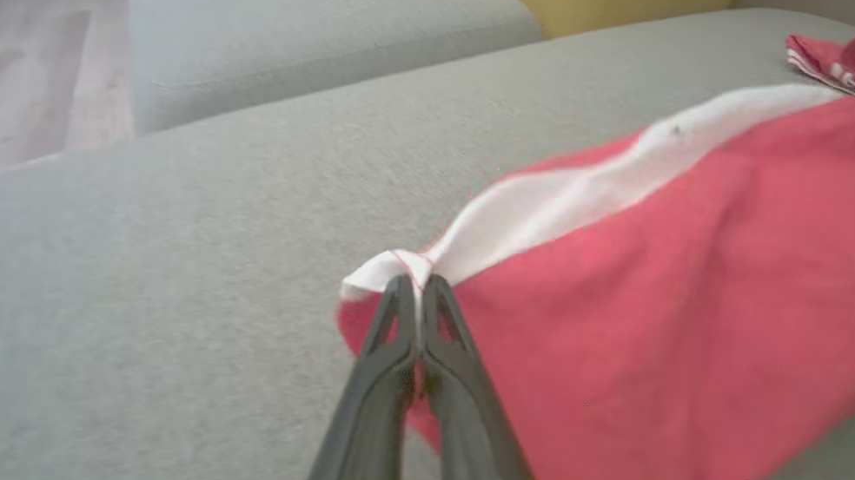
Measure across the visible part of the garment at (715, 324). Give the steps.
Physical span ~ 12.9 cm
Edges: (605, 145), (795, 452)
Span in pixels = sqrt((795 - 605)**2 + (452 - 145)**2) = 361 px
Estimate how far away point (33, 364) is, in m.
0.172
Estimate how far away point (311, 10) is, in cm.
52.9
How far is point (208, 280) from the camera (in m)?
0.199
